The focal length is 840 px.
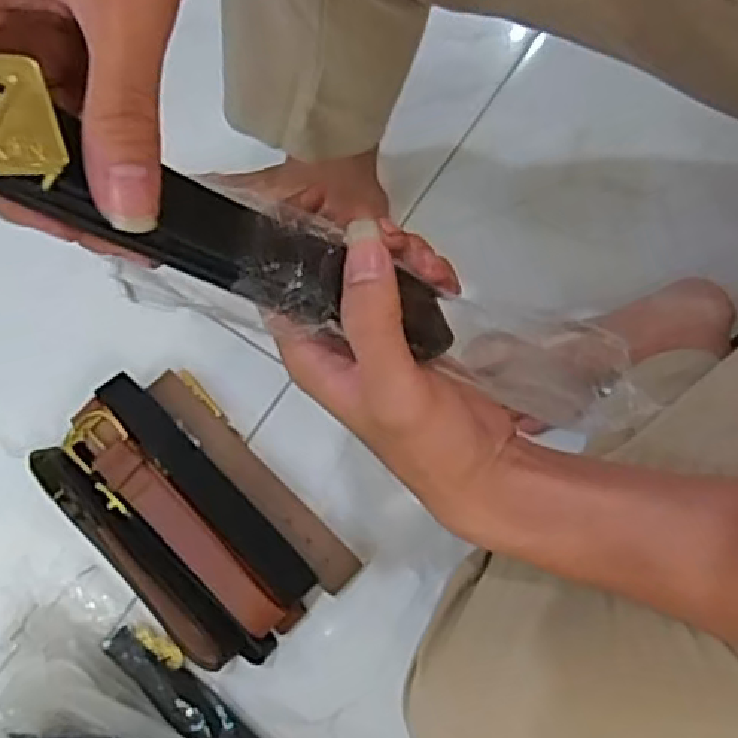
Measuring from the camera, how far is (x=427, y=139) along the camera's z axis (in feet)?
2.835

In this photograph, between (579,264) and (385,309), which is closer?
(385,309)

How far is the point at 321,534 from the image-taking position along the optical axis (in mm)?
745

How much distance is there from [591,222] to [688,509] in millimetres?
559

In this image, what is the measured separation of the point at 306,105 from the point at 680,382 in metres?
0.335

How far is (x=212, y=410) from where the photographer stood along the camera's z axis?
30.87 inches

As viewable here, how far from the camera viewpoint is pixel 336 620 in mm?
743

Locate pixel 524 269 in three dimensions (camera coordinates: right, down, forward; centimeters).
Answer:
(15.4, -9.9, 83.1)

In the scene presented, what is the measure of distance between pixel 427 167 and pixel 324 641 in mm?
471

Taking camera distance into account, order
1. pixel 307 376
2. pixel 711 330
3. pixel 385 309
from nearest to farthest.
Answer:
pixel 385 309 → pixel 307 376 → pixel 711 330

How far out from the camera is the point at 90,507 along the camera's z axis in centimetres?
73.9

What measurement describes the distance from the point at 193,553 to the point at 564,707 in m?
0.420

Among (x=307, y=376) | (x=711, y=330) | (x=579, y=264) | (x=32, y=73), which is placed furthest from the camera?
(x=579, y=264)

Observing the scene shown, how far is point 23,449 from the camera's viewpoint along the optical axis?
2.588 ft

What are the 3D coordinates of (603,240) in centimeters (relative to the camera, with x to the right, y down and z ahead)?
(23.7, -13.0, 84.5)

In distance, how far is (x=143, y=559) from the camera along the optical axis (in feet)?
2.406

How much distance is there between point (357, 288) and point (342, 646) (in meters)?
0.519

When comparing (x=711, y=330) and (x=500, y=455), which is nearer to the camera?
(x=500, y=455)

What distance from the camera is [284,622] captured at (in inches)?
28.62

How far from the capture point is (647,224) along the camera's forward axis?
2.780 feet

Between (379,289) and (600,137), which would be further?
(600,137)

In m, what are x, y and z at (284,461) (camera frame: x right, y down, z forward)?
(-0.078, 0.085, 0.780)

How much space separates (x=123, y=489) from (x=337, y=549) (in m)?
0.192
